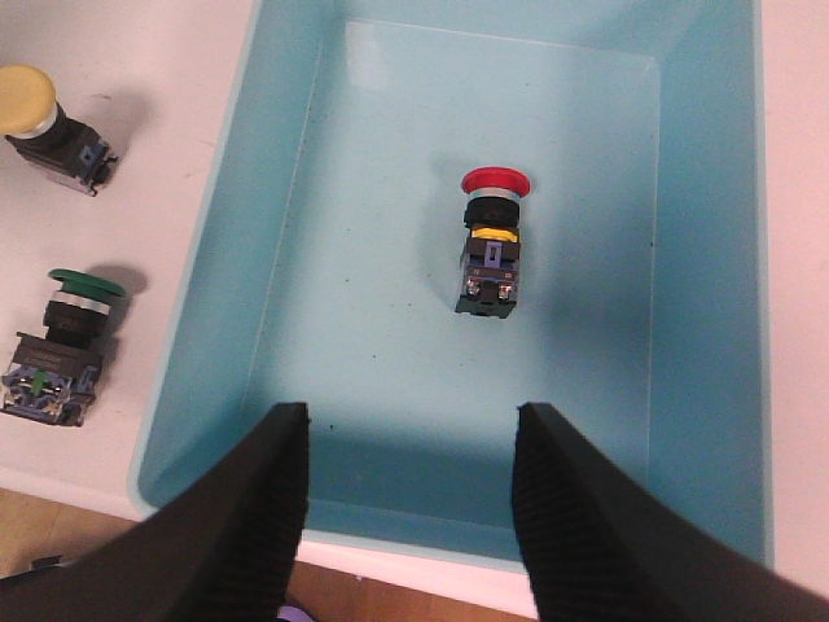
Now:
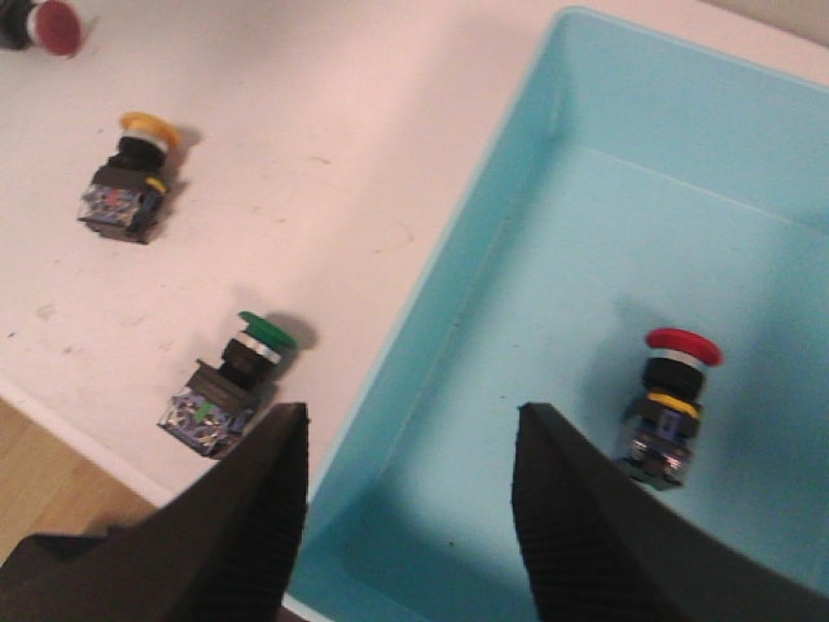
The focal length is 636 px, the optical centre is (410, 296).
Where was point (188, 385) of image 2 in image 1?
[14, 361]
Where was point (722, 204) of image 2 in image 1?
[505, 45]
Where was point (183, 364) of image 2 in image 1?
[8, 344]
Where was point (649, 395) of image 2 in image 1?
[472, 234]
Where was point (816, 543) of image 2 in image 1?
[650, 323]
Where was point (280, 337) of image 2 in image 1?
[104, 286]
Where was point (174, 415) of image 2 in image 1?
[9, 395]
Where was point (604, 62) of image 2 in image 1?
out of view
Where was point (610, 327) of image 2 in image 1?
[431, 187]
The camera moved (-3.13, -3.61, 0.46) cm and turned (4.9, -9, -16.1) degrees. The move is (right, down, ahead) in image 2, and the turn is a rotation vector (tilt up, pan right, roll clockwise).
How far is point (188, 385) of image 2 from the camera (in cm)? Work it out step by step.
Match in image 1: (14, 361)
Lens distortion: small
Without the rotation = (14, 361) rotated by (-4.9, 9, 16.1) degrees = (129, 317)
Disparity in y = 317 - 385 = -68 px
Pixels from centre = 317 - 296 = 21 px
Depth = (focal length · move down - pixels from centre · move ahead) / disparity = (636 · (-3.61) - 21 · 0.46) / (-68) = (-2295.96 - 9.66) / (-68) = -2305.62 / (-68) = 33.9 cm
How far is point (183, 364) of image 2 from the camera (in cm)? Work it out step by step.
Match in image 1: (8, 344)
Lens distortion: small
Without the rotation = (8, 344) rotated by (-4.9, 9, 16.1) degrees = (129, 301)
Disparity in y = 301 - 364 = -63 px
Pixels from centre = 301 - 296 = 5 px
Depth = (focal length · move down - pixels from centre · move ahead) / disparity = (636 · (-3.61) - 5 · 0.46) / (-63) = (-2295.96 - 2.3) / (-63) = -2298.26 / (-63) = 36.5 cm
